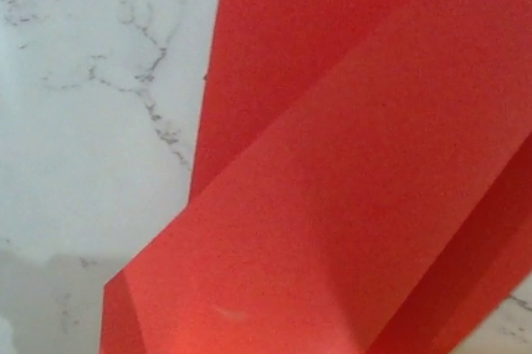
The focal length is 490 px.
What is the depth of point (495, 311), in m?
0.081
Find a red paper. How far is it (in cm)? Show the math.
Position in the image: (261, 295)
Endpoints: (276, 121), (443, 247)
Size in the image = √((443 − 276)² + (247 − 121)²) = 209 px
Physical size ≈ 3.7 cm
Depth = focal length × physical size / size in the image = 490 × 3.7 / 209 = 8.7 cm
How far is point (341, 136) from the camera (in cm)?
8.4
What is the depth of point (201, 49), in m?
0.107
